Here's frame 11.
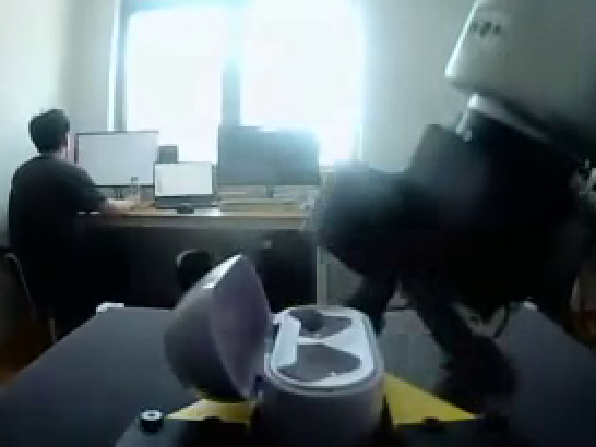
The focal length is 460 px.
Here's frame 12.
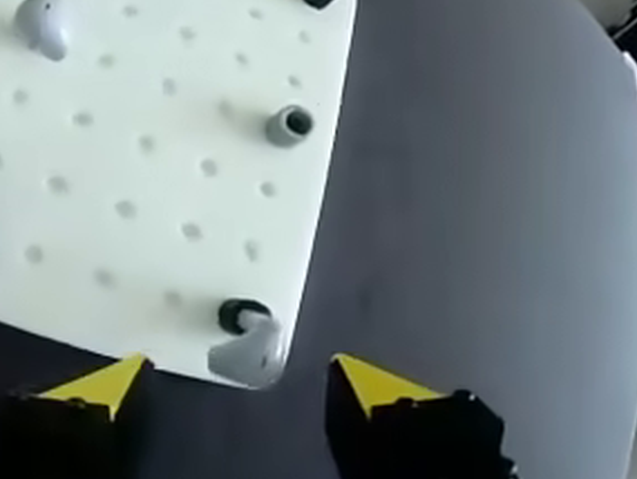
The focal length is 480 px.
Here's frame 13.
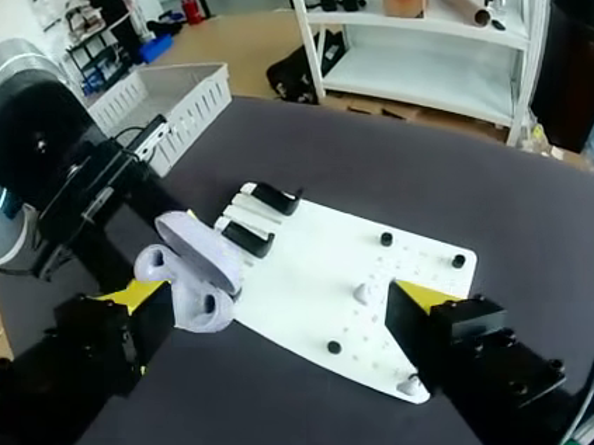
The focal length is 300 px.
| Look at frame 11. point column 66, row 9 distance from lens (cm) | 266 |
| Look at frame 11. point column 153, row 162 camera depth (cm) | 271 |
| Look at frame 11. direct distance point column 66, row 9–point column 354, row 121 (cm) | 216 |
